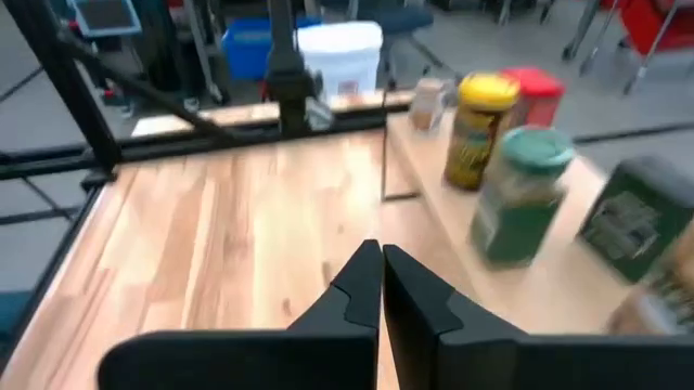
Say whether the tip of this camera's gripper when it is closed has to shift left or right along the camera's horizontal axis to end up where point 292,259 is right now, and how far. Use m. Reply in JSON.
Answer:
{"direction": "left", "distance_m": 0.090}

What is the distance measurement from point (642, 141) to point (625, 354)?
8.648ft

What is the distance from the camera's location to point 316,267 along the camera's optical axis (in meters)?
0.479

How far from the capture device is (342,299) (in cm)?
6.8

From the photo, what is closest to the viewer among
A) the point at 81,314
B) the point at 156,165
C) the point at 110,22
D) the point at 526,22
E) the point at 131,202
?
the point at 81,314

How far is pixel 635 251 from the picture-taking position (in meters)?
0.259

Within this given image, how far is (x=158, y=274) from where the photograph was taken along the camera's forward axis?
478mm

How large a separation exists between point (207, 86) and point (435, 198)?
2.488 metres

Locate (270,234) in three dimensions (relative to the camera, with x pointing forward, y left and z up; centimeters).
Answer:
(52.8, 11.8, -5.5)

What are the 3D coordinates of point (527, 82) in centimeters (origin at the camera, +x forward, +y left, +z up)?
(37.0, -18.9, 12.3)

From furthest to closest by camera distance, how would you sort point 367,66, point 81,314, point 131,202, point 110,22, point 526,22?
1. point 526,22
2. point 110,22
3. point 367,66
4. point 131,202
5. point 81,314

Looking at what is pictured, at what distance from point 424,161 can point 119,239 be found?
46.6 cm

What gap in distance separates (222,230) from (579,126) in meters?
2.364

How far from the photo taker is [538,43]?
10.881ft

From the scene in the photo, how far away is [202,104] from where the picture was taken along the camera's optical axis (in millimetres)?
2461

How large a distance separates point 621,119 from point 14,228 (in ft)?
11.292

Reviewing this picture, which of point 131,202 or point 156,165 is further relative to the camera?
point 156,165

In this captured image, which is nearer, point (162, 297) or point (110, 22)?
point (162, 297)

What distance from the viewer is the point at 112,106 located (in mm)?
2483

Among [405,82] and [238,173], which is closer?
[238,173]

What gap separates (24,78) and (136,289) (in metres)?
3.853

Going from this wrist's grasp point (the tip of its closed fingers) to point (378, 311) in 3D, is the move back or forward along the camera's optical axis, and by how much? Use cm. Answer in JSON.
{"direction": "back", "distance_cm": 4.4}

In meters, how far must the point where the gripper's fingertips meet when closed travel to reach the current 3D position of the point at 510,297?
0.202

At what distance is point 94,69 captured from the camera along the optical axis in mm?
572

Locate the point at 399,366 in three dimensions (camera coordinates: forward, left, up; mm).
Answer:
(83, -12, -40)

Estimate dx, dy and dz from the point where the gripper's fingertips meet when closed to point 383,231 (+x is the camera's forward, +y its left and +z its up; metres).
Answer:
(0.417, -0.041, -0.031)

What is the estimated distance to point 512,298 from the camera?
0.266m
